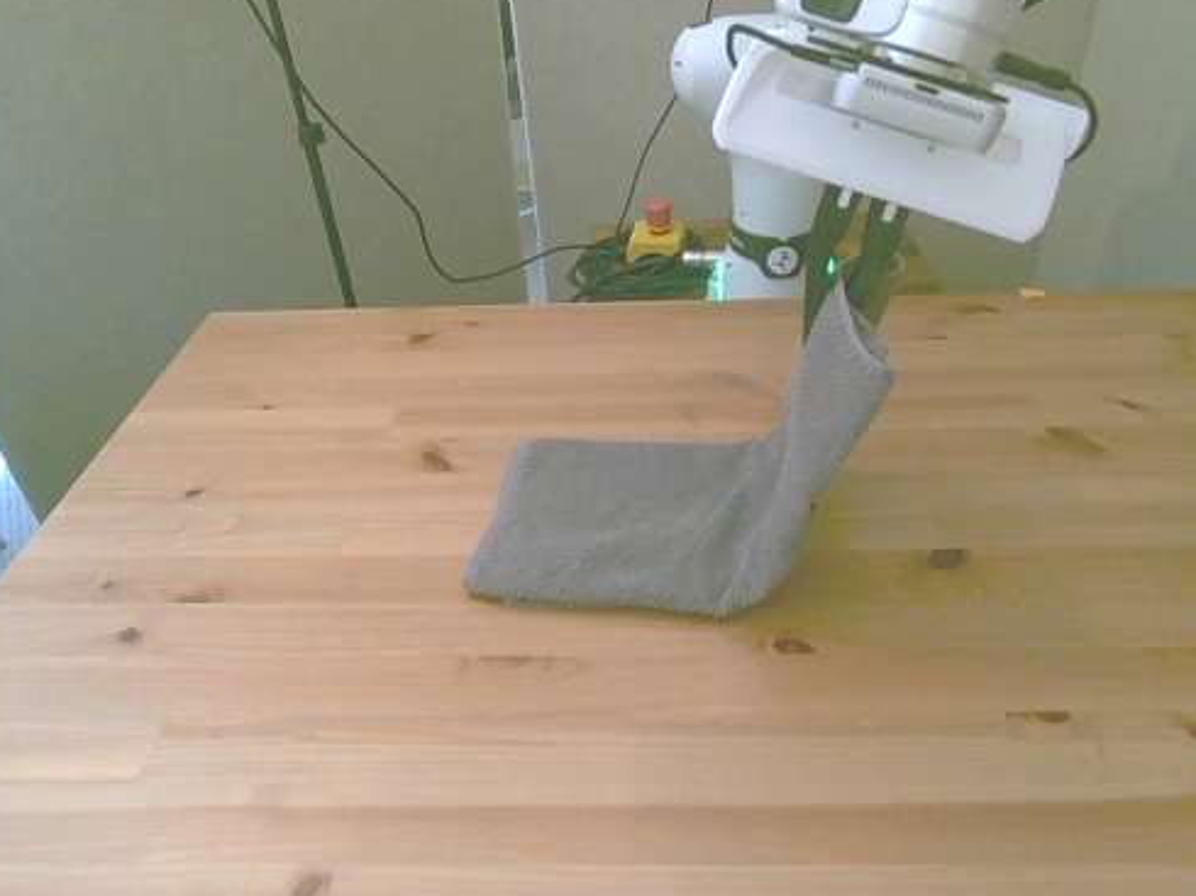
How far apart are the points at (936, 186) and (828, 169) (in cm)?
6.1
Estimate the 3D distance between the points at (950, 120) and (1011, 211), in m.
0.062
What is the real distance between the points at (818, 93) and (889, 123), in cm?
4.3
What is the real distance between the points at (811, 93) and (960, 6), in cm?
8.9
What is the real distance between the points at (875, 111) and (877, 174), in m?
0.035
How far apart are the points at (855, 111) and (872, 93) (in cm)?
1.3
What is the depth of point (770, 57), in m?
0.526
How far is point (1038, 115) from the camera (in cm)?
52.1
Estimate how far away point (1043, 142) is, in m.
0.525
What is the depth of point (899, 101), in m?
0.530
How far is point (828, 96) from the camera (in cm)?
53.4
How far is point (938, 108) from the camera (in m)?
0.527
